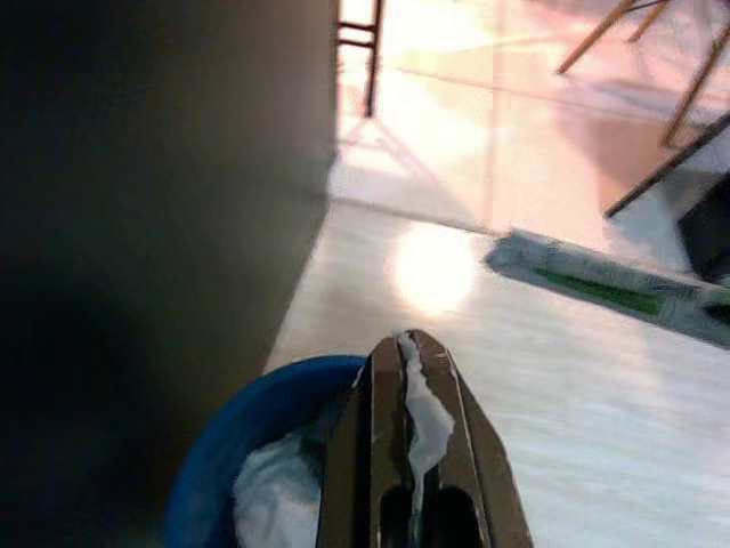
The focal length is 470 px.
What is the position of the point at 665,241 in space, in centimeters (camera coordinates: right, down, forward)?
(62.1, -6.8, 97.1)

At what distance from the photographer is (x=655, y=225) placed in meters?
0.995

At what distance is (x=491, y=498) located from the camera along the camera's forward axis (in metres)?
0.065

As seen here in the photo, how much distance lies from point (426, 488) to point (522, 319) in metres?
0.795

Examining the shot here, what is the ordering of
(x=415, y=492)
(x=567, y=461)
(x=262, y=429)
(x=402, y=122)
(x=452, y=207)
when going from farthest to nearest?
(x=402, y=122) > (x=452, y=207) > (x=567, y=461) > (x=262, y=429) > (x=415, y=492)

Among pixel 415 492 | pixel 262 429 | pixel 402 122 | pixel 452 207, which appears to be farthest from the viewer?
pixel 402 122

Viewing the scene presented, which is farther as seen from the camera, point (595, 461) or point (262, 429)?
point (595, 461)

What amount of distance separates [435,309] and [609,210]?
1.600ft

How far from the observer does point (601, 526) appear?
63.9 cm

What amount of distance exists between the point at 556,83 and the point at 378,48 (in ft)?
2.112

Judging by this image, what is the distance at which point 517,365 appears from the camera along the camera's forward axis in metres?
0.766

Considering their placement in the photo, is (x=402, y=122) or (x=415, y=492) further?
(x=402, y=122)

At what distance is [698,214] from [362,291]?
0.663 metres

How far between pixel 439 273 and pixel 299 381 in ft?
1.518

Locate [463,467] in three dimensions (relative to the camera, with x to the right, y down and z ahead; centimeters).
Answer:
(1.4, 2.9, 6.8)

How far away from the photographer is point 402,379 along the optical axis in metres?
0.079

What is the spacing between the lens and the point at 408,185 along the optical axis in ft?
3.179

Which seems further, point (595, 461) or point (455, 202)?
point (455, 202)

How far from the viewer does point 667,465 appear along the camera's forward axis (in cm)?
70.2

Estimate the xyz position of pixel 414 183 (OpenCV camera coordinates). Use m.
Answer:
(0.093, -0.191, 0.976)

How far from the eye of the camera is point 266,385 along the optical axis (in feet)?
1.415

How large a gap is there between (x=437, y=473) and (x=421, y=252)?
31.92 inches

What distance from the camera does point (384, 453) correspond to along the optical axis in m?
0.072
